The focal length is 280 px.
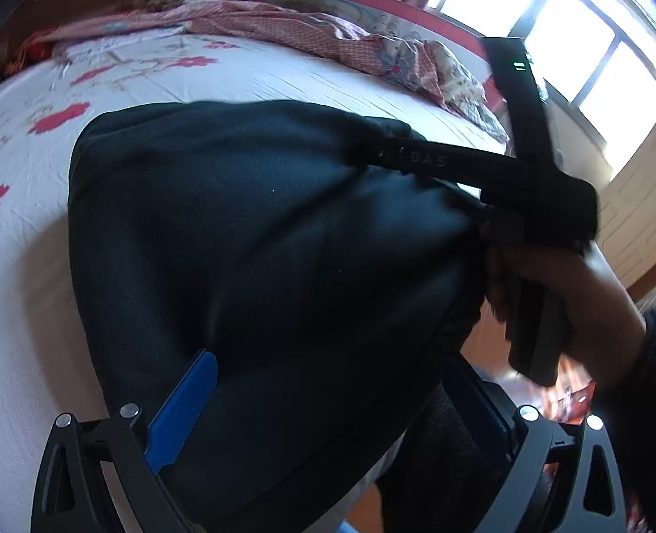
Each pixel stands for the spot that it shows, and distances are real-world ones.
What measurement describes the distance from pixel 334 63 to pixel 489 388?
83.2 centimetres

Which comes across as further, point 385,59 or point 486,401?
point 385,59

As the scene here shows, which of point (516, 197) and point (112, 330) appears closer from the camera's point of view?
point (112, 330)

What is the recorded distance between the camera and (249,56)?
0.493 metres

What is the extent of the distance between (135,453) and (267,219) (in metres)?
0.122

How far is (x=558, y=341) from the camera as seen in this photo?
0.129 metres

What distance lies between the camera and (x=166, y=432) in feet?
0.204

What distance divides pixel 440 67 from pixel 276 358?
90.6 centimetres

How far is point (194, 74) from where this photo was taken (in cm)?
35.3

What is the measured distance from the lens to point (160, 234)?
118 mm

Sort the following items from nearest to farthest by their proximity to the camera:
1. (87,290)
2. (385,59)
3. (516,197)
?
(87,290) → (516,197) → (385,59)

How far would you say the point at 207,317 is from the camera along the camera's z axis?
115 mm

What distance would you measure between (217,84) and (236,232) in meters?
0.366

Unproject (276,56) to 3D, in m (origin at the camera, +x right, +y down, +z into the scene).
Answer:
(-0.124, -0.527, 0.536)

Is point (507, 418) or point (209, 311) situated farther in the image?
point (209, 311)

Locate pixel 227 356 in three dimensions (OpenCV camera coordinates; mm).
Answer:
(-44, 39, 112)

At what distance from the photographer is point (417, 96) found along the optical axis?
663 mm

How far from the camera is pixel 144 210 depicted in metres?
0.119

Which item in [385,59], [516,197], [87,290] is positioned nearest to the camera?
[87,290]

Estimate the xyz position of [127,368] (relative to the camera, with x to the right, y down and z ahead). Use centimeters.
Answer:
(-8.4, 4.1, 8.7)

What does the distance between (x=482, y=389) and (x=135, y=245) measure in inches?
6.20

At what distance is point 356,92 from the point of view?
496mm
